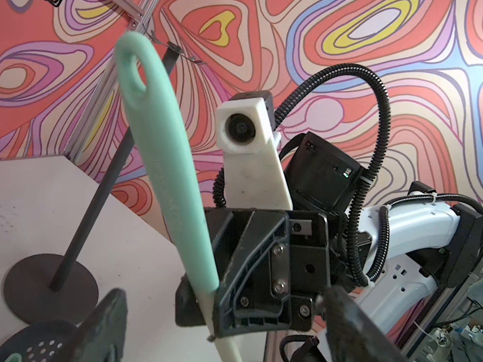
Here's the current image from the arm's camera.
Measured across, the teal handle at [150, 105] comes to 0.7in.
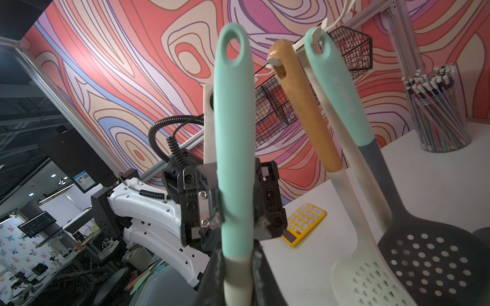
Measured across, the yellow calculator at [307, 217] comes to 2.9in.
